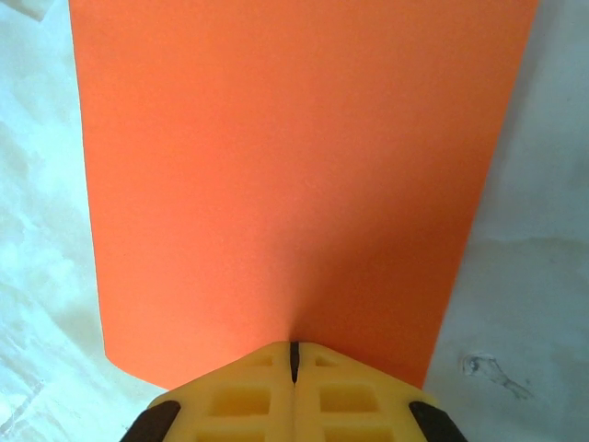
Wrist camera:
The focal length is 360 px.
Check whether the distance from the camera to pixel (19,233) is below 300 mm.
yes
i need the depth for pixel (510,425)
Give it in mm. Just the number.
76
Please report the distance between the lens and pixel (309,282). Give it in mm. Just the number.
85
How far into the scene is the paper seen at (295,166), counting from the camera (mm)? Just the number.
78
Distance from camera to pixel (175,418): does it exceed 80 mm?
no
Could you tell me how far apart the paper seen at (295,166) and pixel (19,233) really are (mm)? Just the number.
114
